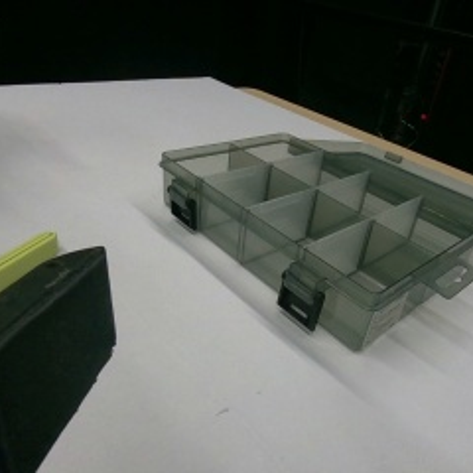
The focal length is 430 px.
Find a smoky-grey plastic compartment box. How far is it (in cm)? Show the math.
Location: (349, 247)
Endpoints: (162, 168), (462, 287)
Size in the image = sqrt((462 - 162)^2 + (287 - 168)^2) = 323 px
Physical size: about 21.4 cm
Distance from the camera = focal length * physical size / size in the image = 430 * 21.4 / 323 = 28.5 cm
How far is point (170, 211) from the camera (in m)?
0.324
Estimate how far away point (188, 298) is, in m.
0.246
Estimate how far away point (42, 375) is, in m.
0.064
